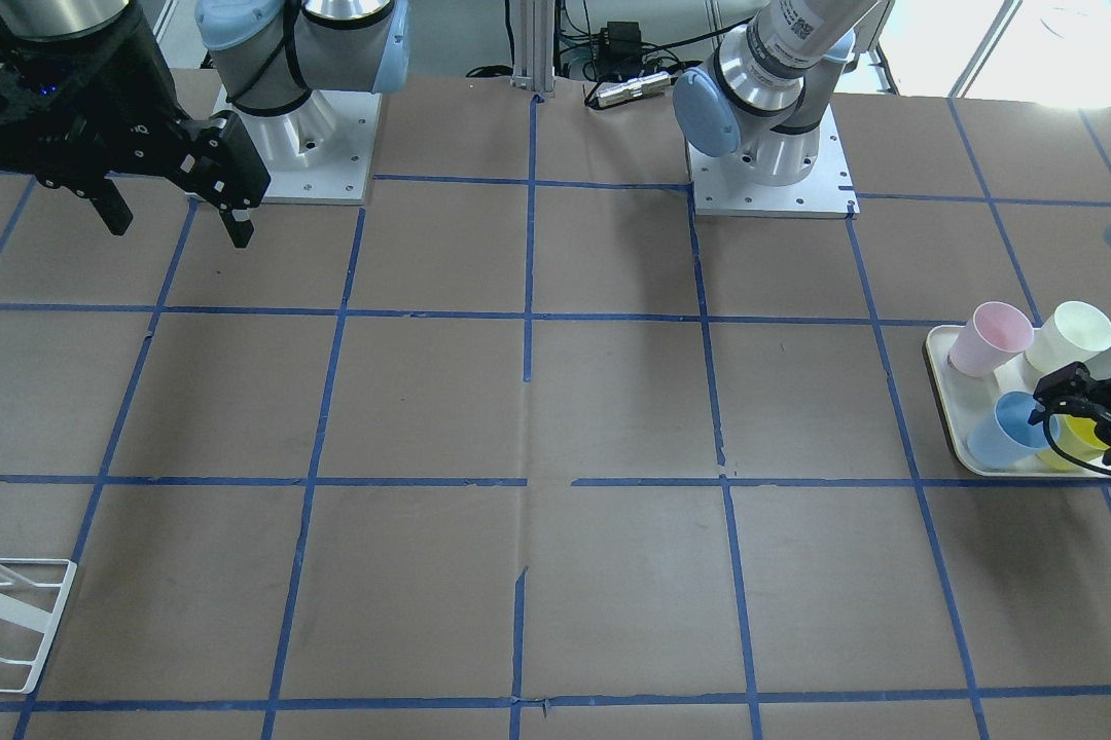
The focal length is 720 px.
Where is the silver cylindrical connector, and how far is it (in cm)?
(631, 88), 117.9 cm
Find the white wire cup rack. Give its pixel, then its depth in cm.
(11, 611), 69.1 cm
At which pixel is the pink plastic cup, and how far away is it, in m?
(995, 331), 0.937 m
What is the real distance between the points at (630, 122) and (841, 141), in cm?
34.3
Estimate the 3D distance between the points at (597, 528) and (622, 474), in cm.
7.6
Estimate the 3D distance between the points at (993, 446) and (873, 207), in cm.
42.5
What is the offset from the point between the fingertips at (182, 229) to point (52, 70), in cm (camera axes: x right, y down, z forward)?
1.3, -5.6, -14.8
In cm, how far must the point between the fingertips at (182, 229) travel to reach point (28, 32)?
17.6
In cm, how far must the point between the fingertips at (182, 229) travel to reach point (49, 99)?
17.9
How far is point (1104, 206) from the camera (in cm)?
112.1
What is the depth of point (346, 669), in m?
0.742
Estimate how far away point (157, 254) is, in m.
0.992
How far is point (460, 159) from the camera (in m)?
1.101
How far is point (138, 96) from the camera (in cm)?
41.7
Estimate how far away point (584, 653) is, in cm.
76.1
